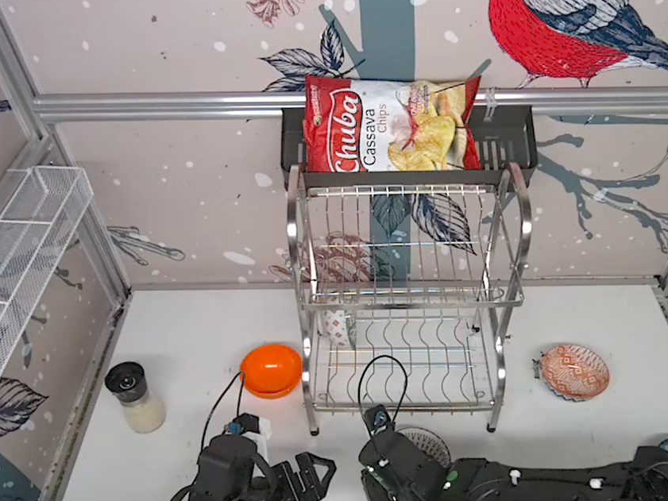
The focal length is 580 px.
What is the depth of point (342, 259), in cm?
126.0
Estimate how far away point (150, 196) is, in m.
1.125
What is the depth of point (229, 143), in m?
1.041
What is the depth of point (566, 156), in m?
1.071
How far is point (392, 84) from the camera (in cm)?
88.9
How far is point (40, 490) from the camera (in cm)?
99.4
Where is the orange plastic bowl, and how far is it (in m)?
(271, 371), 1.057 m
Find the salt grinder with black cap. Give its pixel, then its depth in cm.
(128, 384), 94.2 cm
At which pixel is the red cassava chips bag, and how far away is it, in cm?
(353, 124), 90.5 cm
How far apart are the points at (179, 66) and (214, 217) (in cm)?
31.3
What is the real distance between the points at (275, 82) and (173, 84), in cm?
16.9
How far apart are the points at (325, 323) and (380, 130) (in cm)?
33.5
